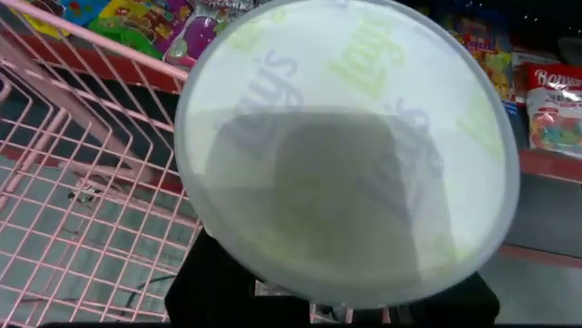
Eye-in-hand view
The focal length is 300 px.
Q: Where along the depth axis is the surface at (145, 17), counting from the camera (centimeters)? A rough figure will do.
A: 44
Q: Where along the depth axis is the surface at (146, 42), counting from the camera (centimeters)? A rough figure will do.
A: 43
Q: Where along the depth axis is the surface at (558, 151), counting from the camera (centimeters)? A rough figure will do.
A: 50
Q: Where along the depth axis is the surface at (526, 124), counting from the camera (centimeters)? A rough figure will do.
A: 51
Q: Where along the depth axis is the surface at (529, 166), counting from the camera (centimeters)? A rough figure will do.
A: 52
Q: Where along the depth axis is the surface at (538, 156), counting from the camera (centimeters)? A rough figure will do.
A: 50
